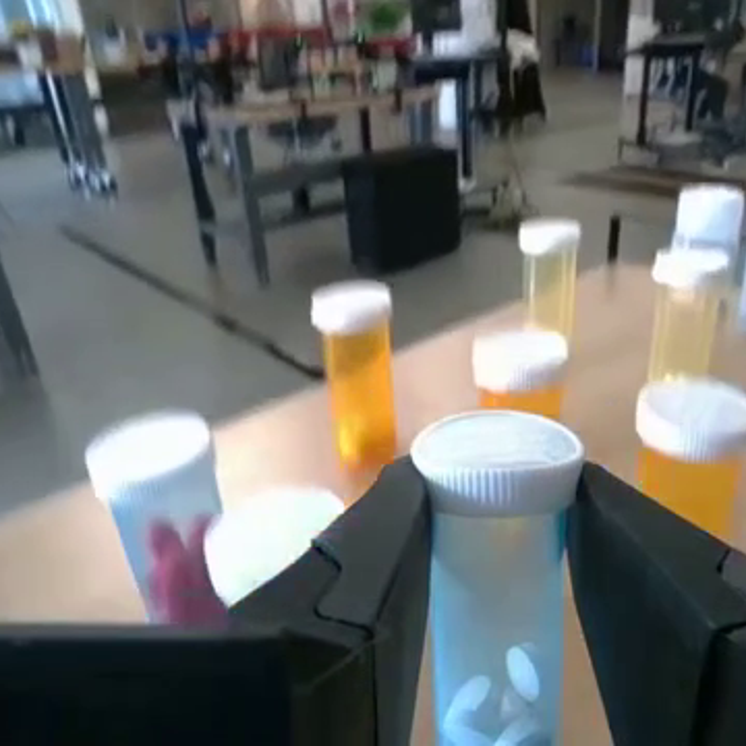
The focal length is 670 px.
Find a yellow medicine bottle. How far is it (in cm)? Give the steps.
Pixel: (519, 359)
Endpoints: (473, 365), (561, 376)
Size in the image = sqrt((561 - 473)^2 + (376 - 365)^2) = 89 px
Physical size: about 2.5 cm
Depth = focal length * physical size / size in the image = 670 * 2.5 / 89 = 18.8 cm
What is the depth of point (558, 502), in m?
0.096
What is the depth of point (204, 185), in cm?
360.8
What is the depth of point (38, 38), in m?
4.803
